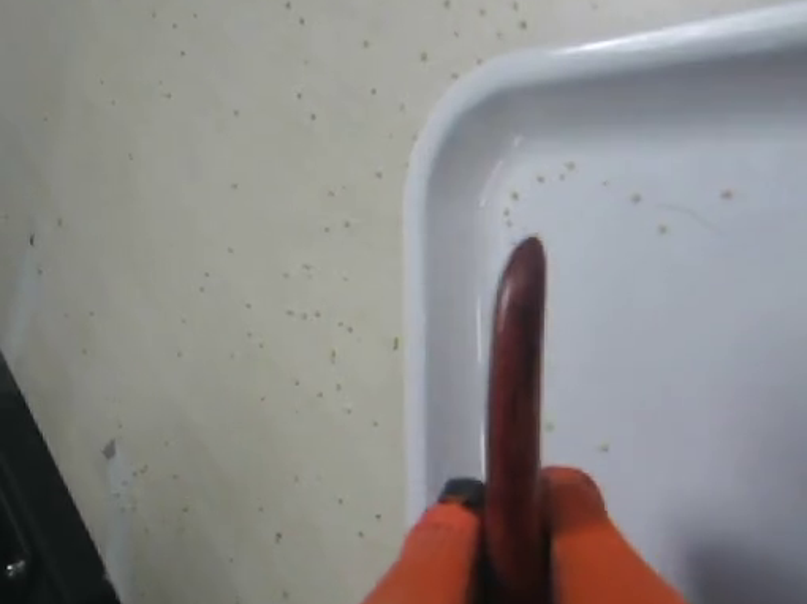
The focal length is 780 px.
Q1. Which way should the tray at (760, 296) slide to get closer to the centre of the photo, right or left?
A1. left

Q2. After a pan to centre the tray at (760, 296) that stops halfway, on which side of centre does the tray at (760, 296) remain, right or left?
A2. right

